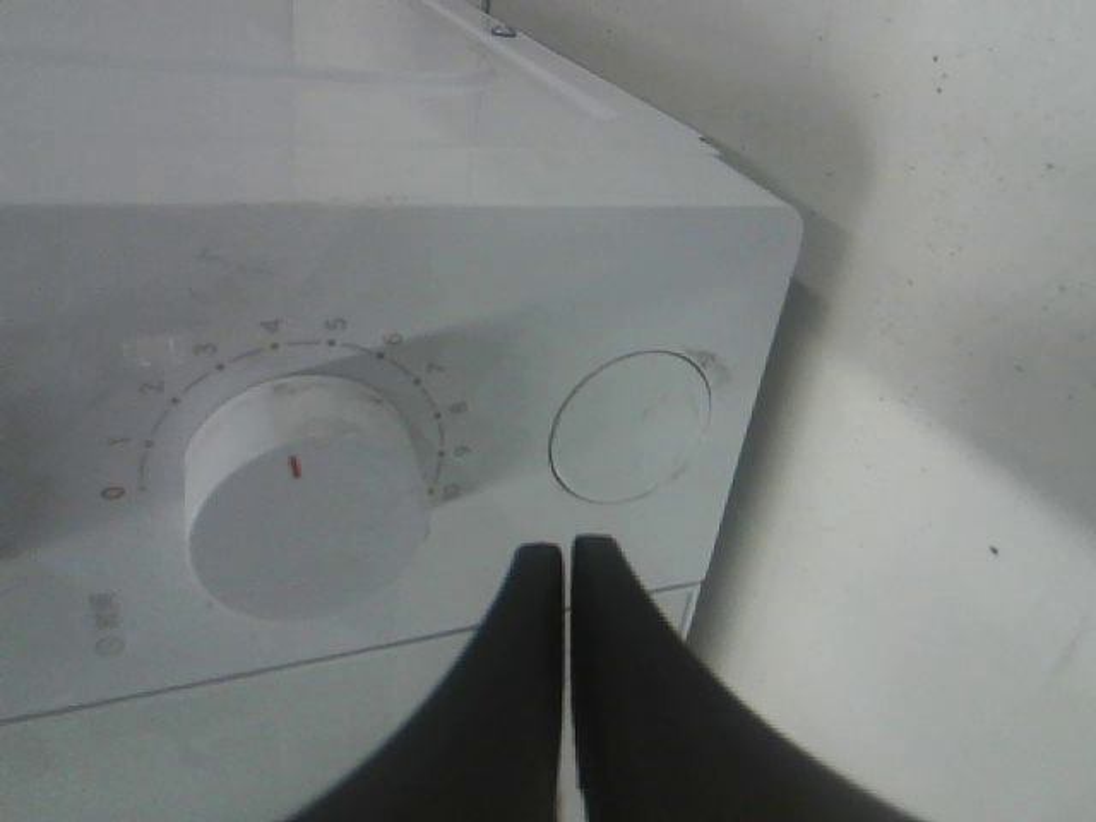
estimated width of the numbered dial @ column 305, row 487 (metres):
0.035
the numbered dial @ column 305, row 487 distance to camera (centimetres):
12.5
